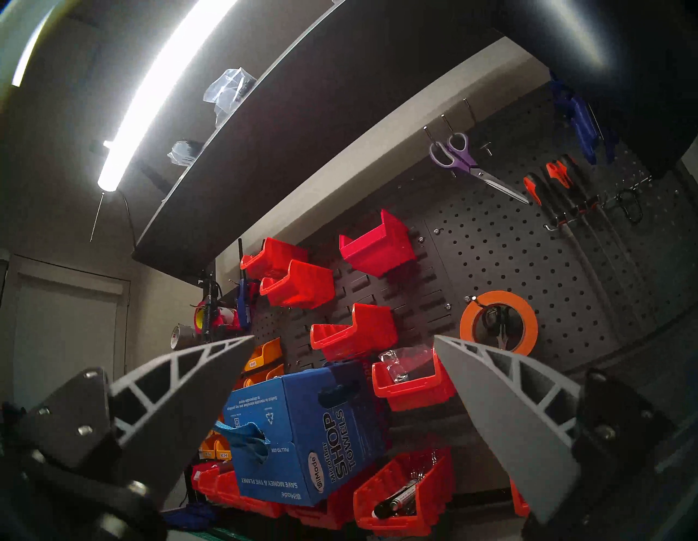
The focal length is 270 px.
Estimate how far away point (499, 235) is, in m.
0.467
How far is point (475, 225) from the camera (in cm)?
49.5
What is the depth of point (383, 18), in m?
0.454
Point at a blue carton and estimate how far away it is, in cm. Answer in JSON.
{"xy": [316, 415], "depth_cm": 38.1}
